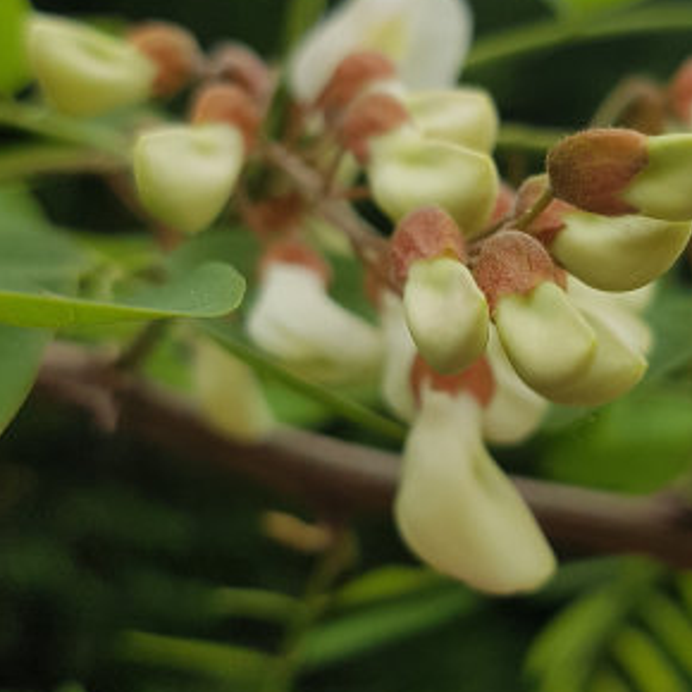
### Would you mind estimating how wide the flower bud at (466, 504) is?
~0.9 centimeters

